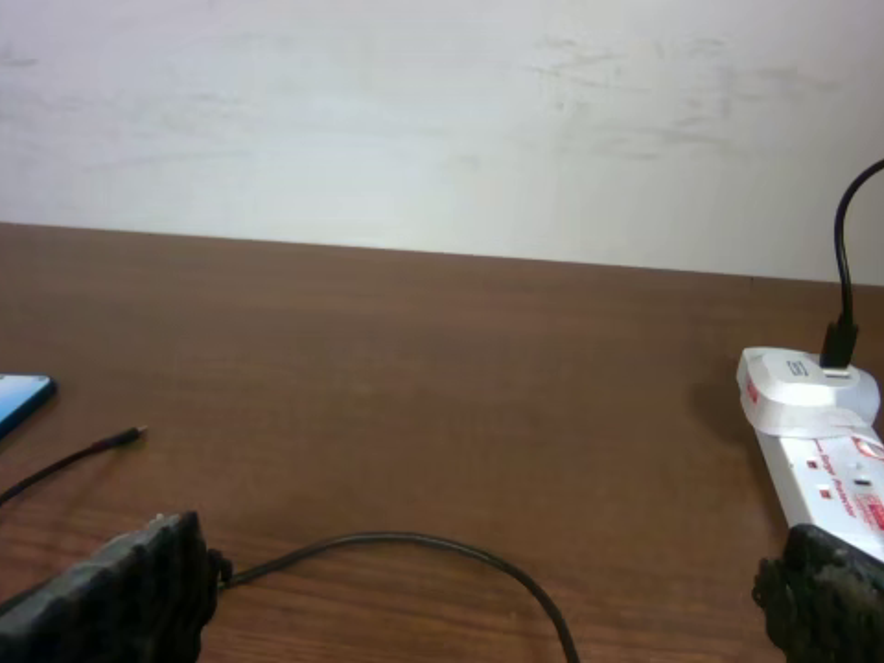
[request] Does the white adapter have to move left or right to be centred horizontally in the picture?
[reply] left
[request] would the gripper's fingertips end up beyond the white adapter after going 5 in forward?
[reply] no
